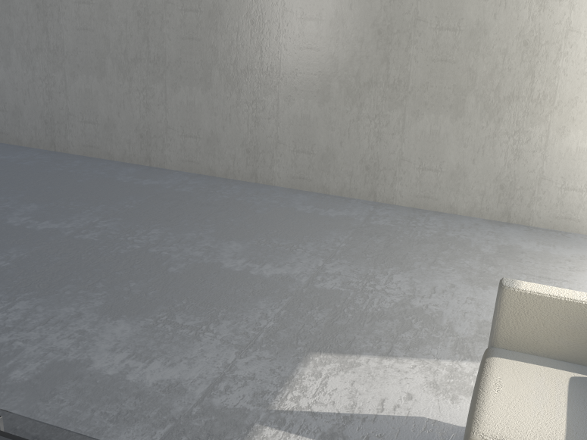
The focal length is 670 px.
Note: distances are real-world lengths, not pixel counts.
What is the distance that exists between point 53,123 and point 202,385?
4149mm

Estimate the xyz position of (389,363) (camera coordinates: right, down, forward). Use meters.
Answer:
(0.42, 0.62, 2.90)

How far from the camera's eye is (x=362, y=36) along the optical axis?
4873 mm

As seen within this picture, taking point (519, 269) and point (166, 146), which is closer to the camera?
point (519, 269)

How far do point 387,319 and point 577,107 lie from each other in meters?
2.25

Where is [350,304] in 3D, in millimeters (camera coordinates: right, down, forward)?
(292, 432, 3438)

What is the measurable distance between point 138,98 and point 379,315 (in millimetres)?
3285

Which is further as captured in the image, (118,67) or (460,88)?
(118,67)

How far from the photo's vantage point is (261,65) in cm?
521

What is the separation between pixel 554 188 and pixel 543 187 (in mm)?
75

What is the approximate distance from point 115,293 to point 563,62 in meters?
3.21

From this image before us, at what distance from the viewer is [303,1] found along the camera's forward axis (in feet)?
16.3

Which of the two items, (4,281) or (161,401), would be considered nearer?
(161,401)

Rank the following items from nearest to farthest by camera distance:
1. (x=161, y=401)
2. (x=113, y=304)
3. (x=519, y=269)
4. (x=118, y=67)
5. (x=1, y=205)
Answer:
1. (x=161, y=401)
2. (x=113, y=304)
3. (x=519, y=269)
4. (x=1, y=205)
5. (x=118, y=67)

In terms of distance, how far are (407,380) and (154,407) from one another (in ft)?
3.39

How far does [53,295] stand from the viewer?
3347 millimetres

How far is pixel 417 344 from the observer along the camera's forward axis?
3.07m

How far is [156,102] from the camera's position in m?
5.63

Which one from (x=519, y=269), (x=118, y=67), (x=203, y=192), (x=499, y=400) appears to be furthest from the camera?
(x=118, y=67)

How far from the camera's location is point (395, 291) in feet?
11.9

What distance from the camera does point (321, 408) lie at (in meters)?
2.55

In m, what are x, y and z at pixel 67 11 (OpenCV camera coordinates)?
(-1.90, -1.75, 5.69)

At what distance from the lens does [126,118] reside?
578 centimetres
